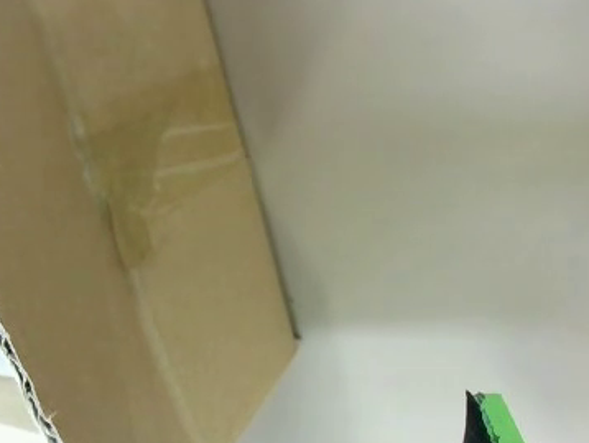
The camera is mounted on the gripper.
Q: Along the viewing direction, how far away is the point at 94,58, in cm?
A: 15.4 centimetres.
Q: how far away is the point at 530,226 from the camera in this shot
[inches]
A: About 9.2 inches from the camera.
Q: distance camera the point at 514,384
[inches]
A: The point at 514,384 sits about 10.4 inches away.
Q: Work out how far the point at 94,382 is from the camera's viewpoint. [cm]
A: Depth: 13.2 centimetres.
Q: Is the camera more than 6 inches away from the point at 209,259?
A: Yes
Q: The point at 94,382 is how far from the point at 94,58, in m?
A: Roughly 0.085 metres.
